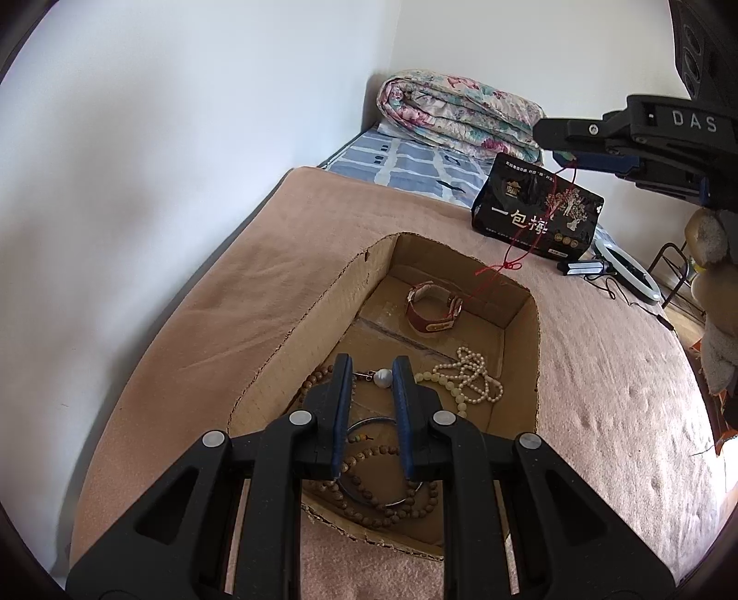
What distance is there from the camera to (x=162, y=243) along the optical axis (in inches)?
9.01

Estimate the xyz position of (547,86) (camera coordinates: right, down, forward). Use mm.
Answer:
(978, -1127, 1024)

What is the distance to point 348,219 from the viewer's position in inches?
16.65

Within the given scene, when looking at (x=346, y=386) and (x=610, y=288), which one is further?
(x=610, y=288)

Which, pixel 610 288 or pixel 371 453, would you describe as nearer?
pixel 371 453

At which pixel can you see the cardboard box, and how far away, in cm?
(524,319), 26.0 cm

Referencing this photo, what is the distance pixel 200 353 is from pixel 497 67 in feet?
5.577

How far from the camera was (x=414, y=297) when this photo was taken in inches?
11.51

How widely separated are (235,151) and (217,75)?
0.112 metres

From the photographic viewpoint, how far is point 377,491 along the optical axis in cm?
16.1

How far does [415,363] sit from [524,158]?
3.640 ft

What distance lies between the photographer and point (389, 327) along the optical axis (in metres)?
0.274

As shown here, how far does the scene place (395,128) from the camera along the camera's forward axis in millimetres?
970

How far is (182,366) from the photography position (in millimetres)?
203

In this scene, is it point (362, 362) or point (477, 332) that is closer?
point (362, 362)

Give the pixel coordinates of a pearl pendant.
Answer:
[382,379]

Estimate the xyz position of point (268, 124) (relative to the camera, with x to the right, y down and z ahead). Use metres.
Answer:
(-0.154, -0.254, 0.361)

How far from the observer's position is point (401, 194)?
50.8cm

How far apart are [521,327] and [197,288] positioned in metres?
0.342
